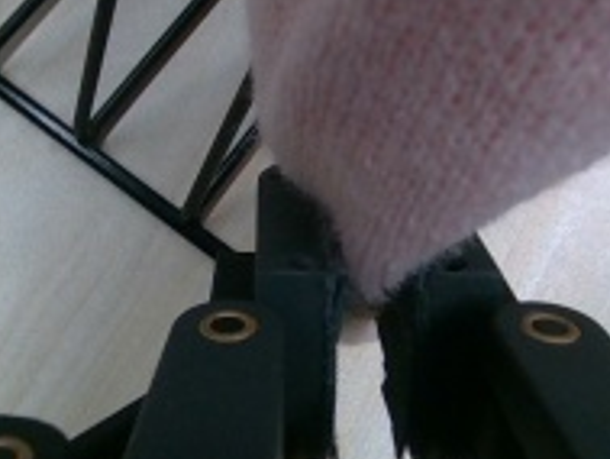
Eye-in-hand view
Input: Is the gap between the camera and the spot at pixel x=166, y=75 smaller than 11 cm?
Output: No
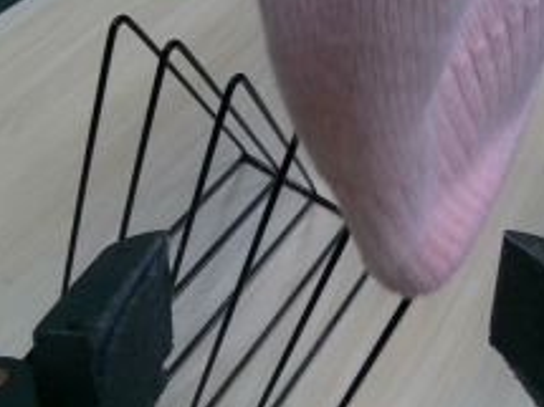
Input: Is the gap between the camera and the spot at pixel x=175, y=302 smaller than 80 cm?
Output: Yes
